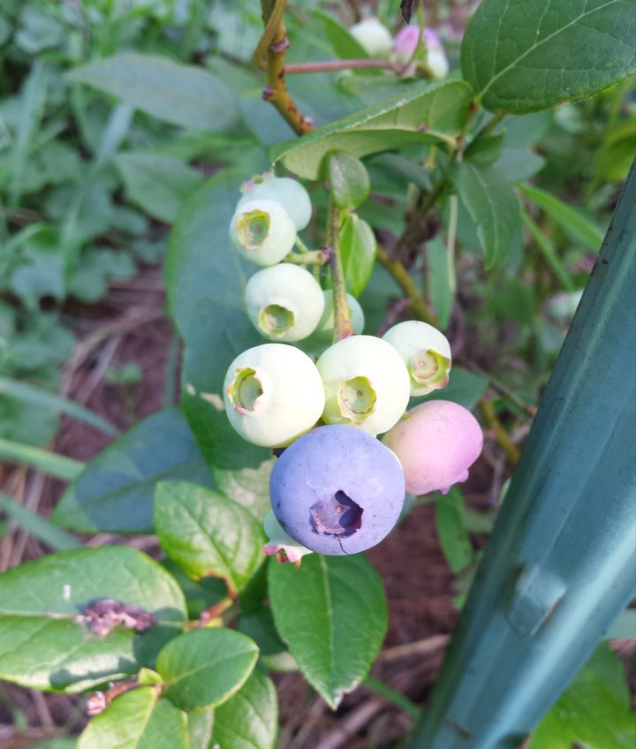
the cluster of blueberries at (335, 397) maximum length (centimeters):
4.7
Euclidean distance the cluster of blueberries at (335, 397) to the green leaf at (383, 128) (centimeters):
4.5
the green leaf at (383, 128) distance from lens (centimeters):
14.9
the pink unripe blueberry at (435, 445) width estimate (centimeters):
1.3
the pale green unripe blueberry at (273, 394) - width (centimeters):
1.2
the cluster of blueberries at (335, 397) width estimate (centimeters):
2.8
